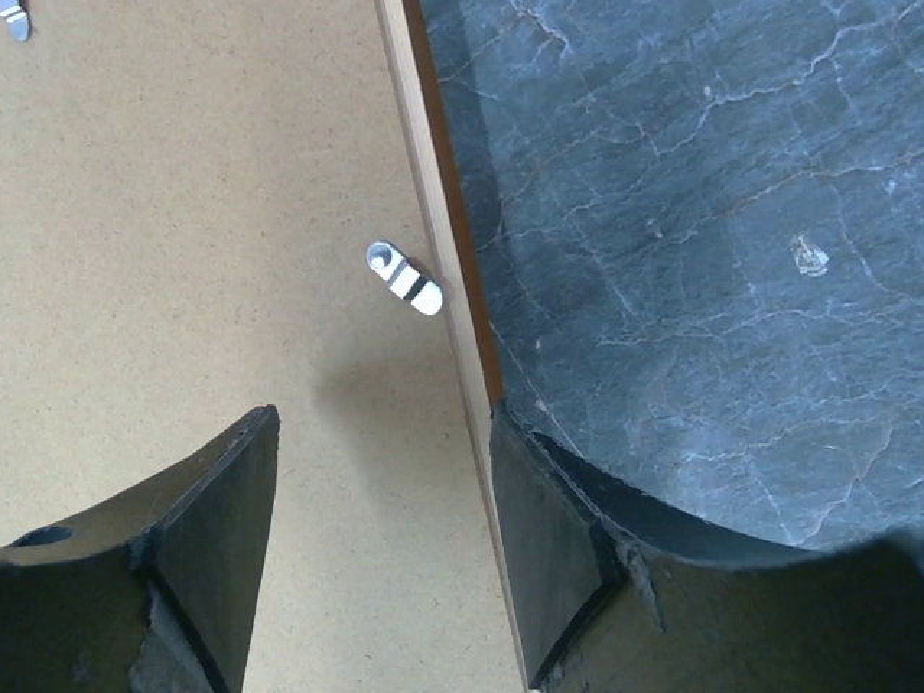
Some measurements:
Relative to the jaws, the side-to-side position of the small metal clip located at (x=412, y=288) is 0.8 centimetres right.
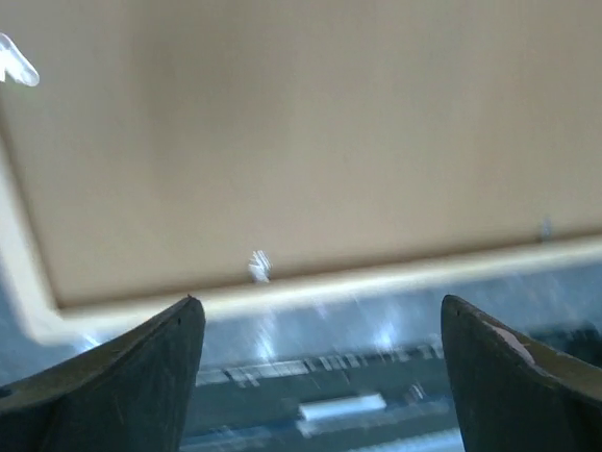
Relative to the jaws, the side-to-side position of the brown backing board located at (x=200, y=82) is 5.5 centimetres left.
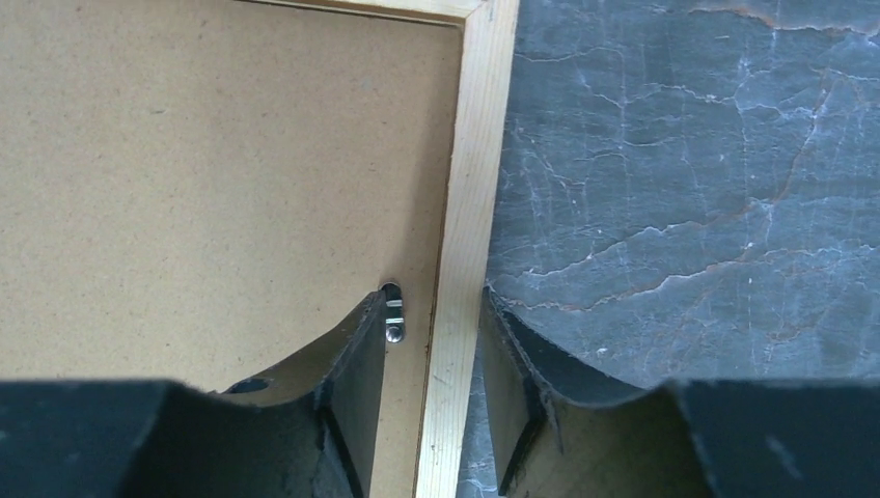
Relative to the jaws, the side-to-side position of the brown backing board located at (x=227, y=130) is 6.6 centimetres left.
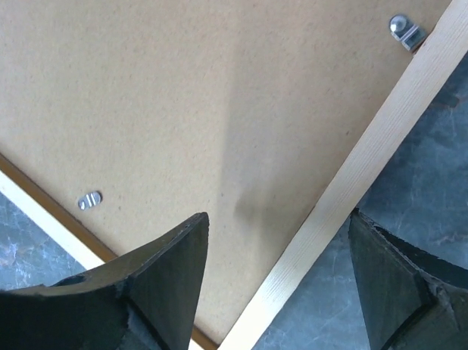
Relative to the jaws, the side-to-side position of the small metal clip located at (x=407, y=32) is 5.2 centimetres right.
